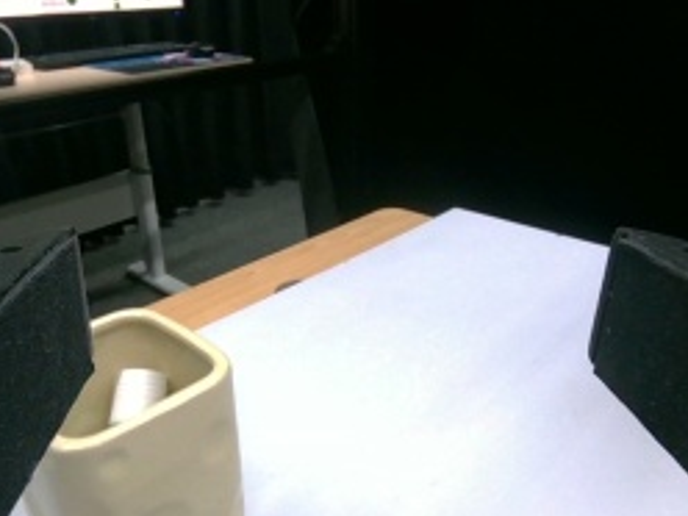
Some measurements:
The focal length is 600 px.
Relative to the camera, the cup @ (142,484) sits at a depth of 8.5 in.
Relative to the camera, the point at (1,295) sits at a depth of 2.5 in.
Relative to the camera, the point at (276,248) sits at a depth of 87.0 in.
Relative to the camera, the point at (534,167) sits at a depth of 48.8 in.
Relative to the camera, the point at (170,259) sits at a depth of 84.1 in.
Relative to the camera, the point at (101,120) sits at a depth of 81.1 in.
